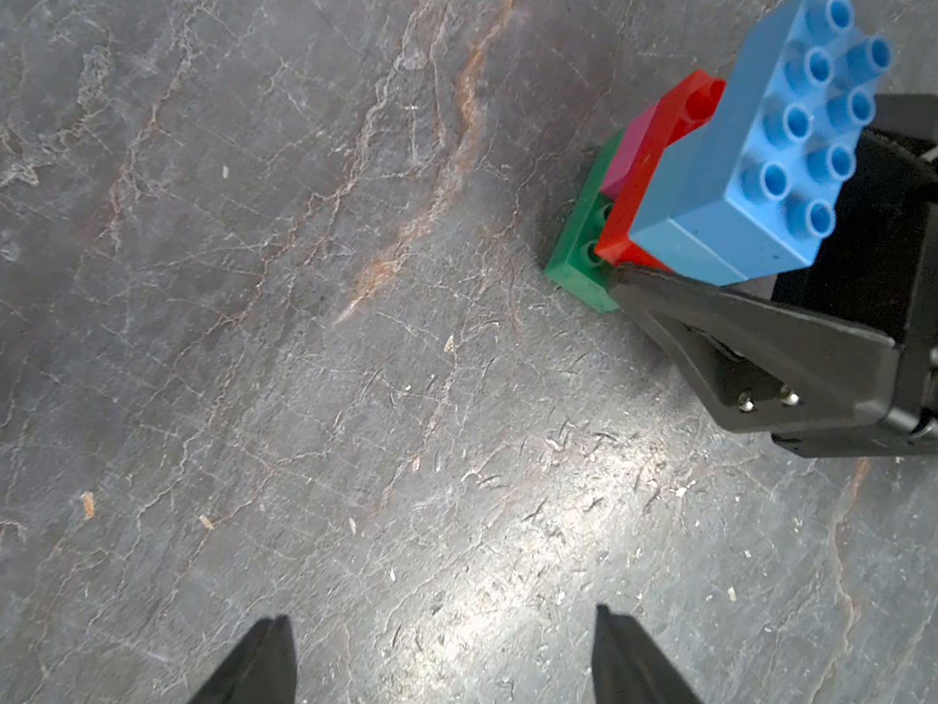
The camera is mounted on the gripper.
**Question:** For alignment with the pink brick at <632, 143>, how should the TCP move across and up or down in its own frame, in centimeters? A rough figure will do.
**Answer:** You'd move 7 cm to the right and 7 cm up.

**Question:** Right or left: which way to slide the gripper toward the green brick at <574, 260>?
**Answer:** From what I can see, right.

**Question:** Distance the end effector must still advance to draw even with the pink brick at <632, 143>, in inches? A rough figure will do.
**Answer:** Around 6 in to go.

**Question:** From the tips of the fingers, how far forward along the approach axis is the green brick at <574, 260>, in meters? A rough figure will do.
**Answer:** It's 0.14 m.

